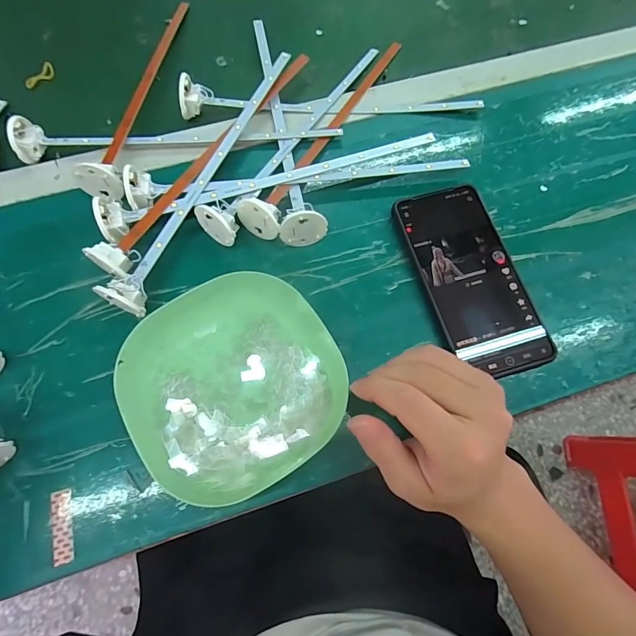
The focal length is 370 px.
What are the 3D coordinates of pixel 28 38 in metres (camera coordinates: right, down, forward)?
(-0.330, -0.319, 0.426)

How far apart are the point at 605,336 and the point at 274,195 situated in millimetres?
291

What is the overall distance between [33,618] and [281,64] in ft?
4.069

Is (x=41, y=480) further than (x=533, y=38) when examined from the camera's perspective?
No

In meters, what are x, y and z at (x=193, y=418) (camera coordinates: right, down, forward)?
(-0.088, 0.071, 0.265)

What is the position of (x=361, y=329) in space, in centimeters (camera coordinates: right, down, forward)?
(3.4, 0.9, 29.4)

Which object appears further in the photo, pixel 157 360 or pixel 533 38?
pixel 533 38

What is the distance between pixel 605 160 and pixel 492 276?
0.185m

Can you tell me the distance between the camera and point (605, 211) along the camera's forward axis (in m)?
0.334

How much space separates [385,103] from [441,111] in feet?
0.183

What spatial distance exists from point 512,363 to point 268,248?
213 mm

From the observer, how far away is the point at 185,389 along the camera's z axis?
0.899 ft

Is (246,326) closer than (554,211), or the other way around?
(246,326)

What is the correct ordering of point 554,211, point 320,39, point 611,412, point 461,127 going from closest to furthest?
point 554,211, point 461,127, point 320,39, point 611,412

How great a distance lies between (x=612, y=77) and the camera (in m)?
0.397

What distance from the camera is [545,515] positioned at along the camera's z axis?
24.9 centimetres

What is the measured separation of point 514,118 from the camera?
1.216ft

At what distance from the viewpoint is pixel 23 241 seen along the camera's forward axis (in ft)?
1.042

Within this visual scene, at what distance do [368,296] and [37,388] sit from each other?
0.260 meters

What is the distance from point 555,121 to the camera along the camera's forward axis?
0.370 metres

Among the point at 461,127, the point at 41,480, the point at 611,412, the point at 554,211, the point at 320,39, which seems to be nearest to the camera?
the point at 41,480

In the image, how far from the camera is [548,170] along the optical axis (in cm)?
35.1

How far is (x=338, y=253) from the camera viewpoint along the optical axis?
1.051 feet
